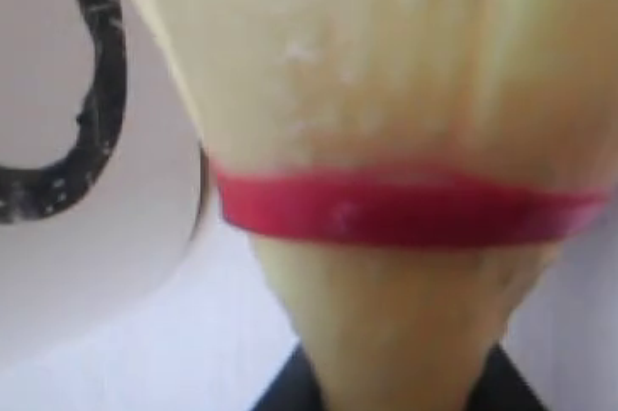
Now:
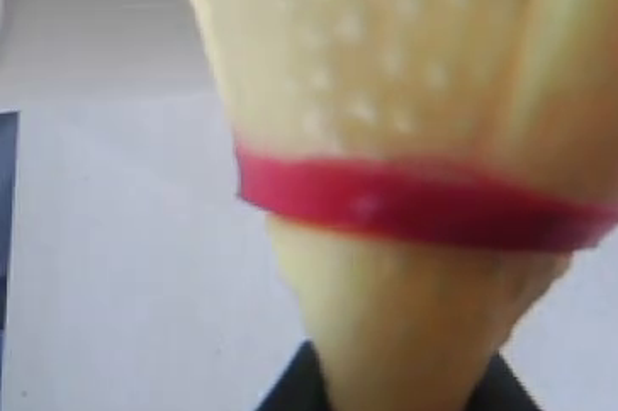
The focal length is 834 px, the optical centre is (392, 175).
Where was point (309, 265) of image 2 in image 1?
moved
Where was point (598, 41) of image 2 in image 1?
moved
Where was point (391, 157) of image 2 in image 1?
moved
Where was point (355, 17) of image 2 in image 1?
moved
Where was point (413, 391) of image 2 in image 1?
moved
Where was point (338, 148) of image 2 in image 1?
moved
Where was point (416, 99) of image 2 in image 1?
moved
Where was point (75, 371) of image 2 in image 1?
out of view
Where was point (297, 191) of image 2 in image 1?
moved
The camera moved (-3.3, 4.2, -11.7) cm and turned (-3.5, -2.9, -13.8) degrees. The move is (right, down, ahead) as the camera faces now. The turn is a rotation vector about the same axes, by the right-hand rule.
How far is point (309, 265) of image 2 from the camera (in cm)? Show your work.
Match in image 1: it moved, so can't triangulate
Depth by eye ~ 8.7 cm
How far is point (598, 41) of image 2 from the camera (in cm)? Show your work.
Match in image 1: it moved, so can't triangulate
Depth by eye ~ 7.6 cm
